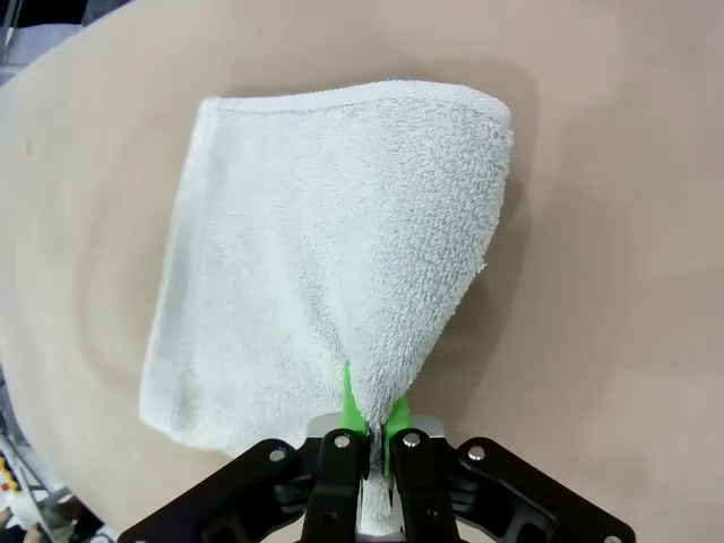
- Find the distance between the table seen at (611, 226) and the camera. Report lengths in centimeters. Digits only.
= 13.9
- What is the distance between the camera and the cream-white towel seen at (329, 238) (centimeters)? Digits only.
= 14.8
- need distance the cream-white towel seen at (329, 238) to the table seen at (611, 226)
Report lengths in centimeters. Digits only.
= 10.9
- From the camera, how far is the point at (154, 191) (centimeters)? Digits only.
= 23.6
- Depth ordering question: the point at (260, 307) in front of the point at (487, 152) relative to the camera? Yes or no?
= no
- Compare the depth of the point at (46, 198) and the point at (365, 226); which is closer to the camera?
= point at (365, 226)
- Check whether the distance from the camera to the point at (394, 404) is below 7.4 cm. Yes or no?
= no
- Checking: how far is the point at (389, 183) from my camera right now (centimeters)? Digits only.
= 13.0
